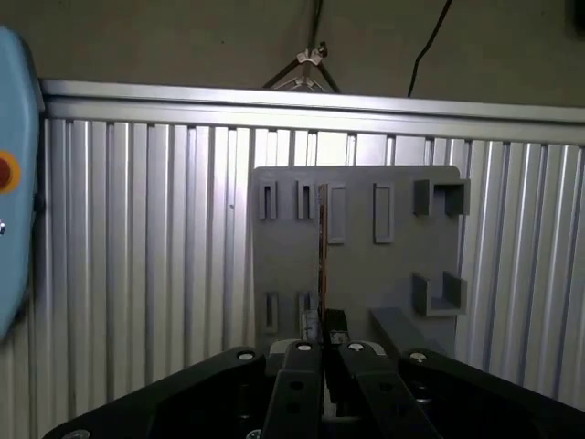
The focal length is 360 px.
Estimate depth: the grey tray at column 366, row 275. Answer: Looks like 362 millimeters.
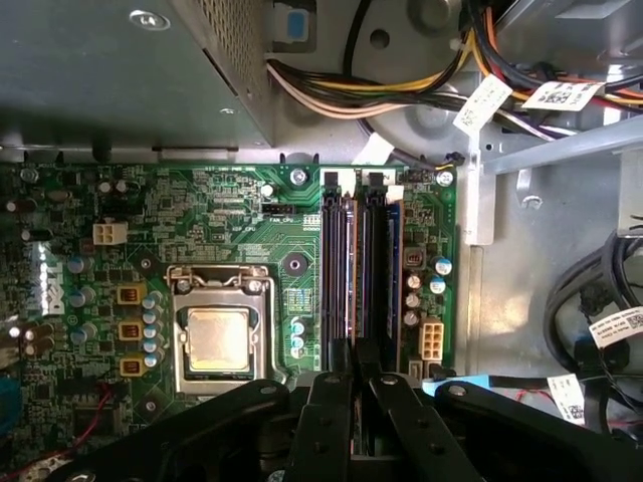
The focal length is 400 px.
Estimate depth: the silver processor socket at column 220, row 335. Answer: Looks like 198 millimeters.
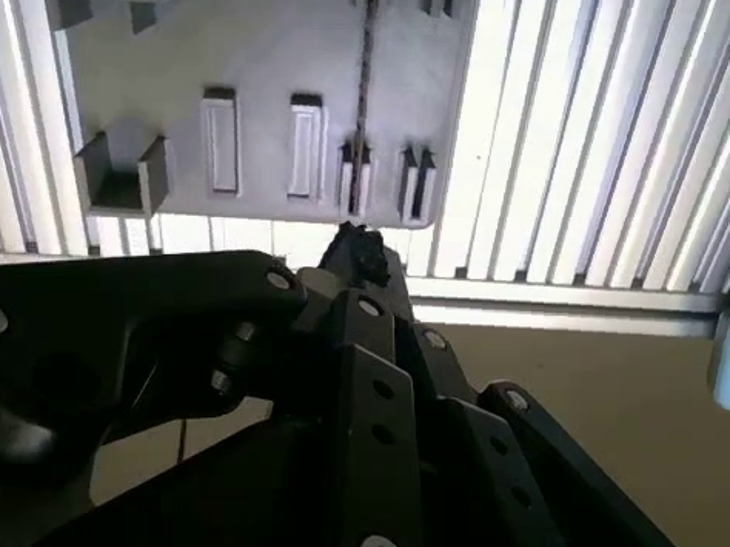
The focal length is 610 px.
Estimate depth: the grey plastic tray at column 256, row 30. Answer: Looks like 313 millimeters.
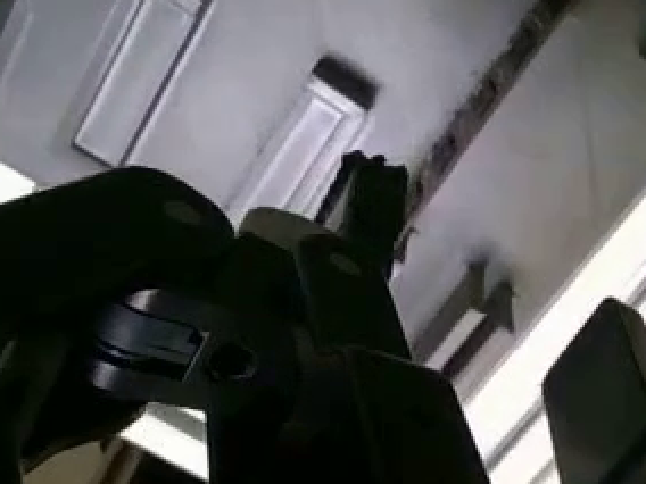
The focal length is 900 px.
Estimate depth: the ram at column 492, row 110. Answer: Looks like 231 millimeters.
